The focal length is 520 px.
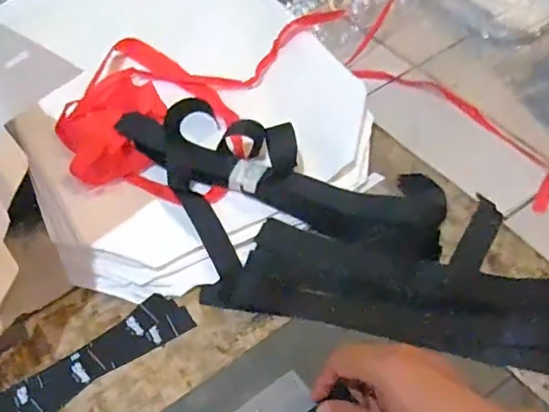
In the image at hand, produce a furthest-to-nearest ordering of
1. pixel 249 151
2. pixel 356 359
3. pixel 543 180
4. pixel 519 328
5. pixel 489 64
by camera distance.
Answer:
pixel 489 64 > pixel 543 180 > pixel 249 151 > pixel 519 328 > pixel 356 359

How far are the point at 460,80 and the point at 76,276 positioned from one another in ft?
3.335

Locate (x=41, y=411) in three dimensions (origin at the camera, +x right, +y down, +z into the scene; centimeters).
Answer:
(-19.9, 17.5, 40.9)

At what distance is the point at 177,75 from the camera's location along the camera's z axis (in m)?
0.617

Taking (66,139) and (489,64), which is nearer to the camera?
(66,139)

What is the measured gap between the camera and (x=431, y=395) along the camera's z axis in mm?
363

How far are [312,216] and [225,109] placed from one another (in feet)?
0.536

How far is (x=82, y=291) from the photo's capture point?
0.481 m

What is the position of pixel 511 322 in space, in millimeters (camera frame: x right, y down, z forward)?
(205, 104, 463)

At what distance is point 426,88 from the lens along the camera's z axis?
1170 mm

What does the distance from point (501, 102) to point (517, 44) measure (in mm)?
151

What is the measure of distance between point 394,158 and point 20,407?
0.433 metres

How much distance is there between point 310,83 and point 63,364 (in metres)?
0.375

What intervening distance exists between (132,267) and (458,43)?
0.996 m

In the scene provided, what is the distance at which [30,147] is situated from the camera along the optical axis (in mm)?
543

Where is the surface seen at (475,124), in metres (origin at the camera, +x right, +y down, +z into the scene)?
(0.390, -0.149, 1.110)

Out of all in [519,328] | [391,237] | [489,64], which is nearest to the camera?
[519,328]

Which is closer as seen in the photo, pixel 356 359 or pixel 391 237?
pixel 356 359

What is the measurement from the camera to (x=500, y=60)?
4.206 feet

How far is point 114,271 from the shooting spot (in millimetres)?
476

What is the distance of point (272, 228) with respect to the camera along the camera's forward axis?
0.513 m

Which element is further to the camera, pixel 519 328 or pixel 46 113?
pixel 46 113

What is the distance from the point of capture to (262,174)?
20.73 inches
